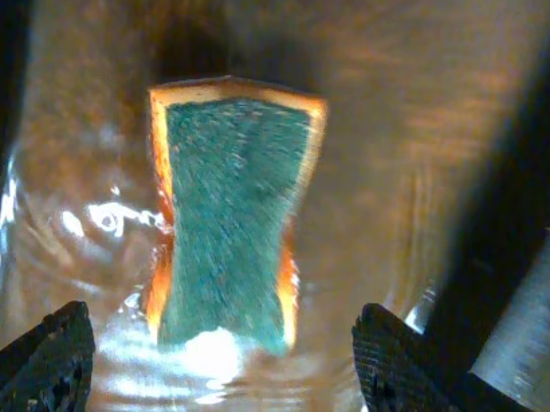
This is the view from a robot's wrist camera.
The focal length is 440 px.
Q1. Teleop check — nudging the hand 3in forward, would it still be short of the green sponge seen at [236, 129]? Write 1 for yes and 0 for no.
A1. 0

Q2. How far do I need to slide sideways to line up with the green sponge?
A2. I'd say 0.2in to the right.

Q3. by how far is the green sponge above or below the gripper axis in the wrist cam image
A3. Approximately 1.1in up.

